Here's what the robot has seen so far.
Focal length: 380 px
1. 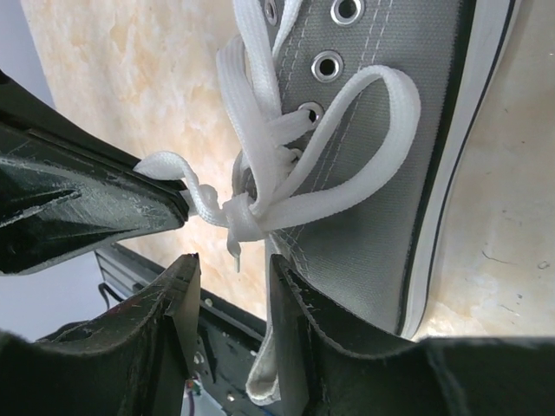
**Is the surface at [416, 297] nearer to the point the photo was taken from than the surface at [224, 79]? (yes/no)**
No.

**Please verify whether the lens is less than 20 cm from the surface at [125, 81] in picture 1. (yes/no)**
No.

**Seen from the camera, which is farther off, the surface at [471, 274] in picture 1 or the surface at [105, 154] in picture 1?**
The surface at [471, 274] in picture 1.

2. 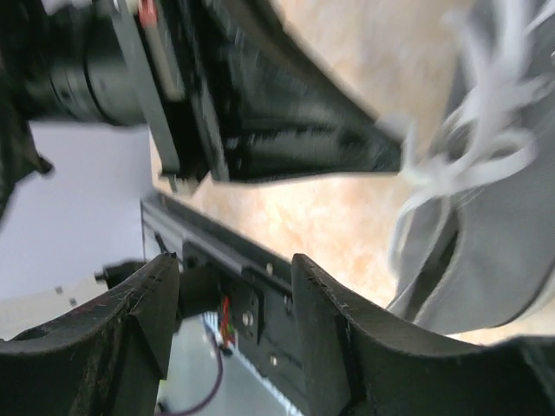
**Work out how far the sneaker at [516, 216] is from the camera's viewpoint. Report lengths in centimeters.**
16.9 cm.

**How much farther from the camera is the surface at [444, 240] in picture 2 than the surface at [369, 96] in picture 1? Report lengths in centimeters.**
6.9 cm.

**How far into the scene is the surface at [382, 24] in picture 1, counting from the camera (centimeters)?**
10.8 cm.

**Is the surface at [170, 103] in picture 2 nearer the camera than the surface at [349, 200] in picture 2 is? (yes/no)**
Yes.

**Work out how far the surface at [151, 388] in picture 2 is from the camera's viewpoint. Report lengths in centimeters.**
10.0 cm.

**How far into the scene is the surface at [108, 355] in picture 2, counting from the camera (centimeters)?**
6.6 cm.

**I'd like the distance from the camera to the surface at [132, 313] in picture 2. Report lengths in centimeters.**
8.4 cm.

